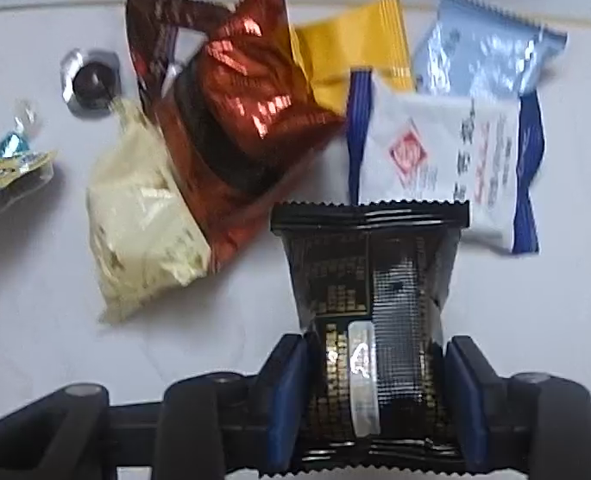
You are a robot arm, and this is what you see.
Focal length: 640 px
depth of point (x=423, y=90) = 26.2cm
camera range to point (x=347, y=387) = 13.1cm
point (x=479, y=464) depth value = 9.7cm
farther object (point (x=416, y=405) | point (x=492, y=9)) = point (x=492, y=9)
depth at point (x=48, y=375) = 27.5cm
